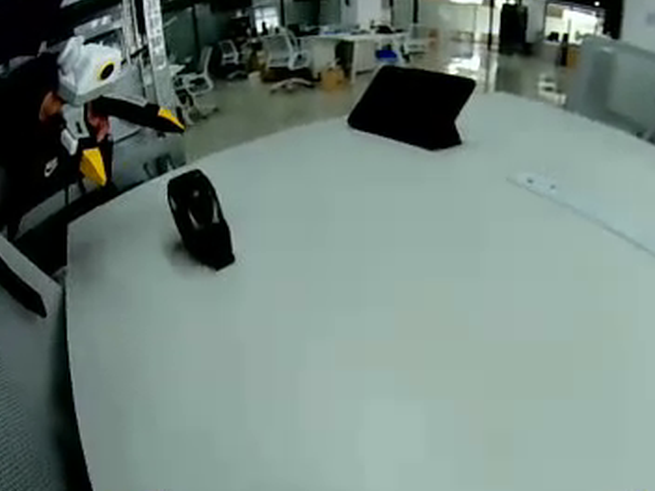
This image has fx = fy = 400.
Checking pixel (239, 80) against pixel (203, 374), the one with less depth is pixel (203, 374).
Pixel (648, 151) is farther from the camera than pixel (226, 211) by 132 millimetres.
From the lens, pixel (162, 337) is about 325 millimetres away.
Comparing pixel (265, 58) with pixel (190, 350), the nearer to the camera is pixel (190, 350).
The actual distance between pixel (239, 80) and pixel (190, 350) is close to 5434 millimetres.
